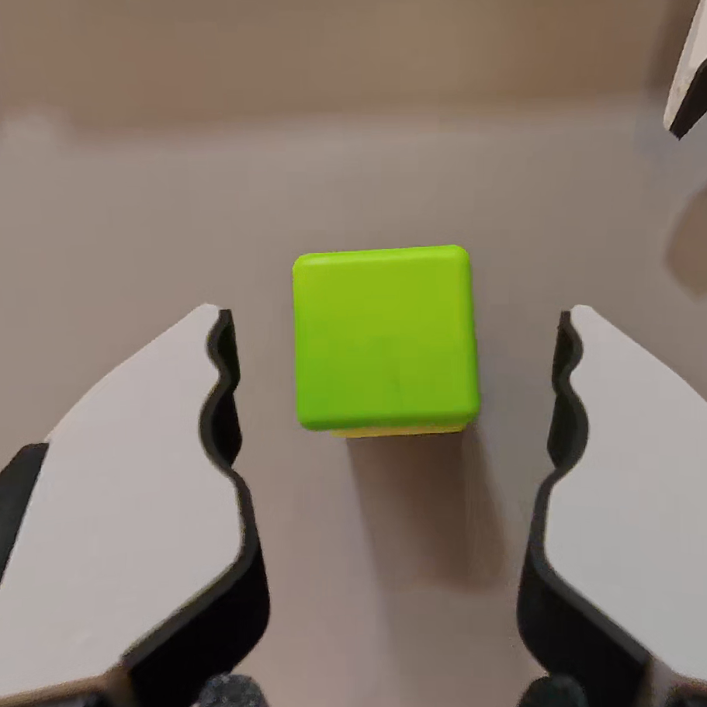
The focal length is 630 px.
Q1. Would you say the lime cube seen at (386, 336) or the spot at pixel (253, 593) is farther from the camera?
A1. The more distant is the lime cube seen at (386, 336).

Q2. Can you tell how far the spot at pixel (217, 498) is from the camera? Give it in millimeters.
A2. 83 millimeters.

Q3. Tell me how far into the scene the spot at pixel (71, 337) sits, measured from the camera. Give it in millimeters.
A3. That's 240 millimeters.

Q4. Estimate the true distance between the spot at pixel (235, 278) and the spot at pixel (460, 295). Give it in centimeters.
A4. ~11.8 centimeters

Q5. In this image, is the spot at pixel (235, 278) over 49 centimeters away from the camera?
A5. no

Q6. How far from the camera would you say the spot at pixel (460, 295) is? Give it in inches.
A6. 5.6 inches, roughly.

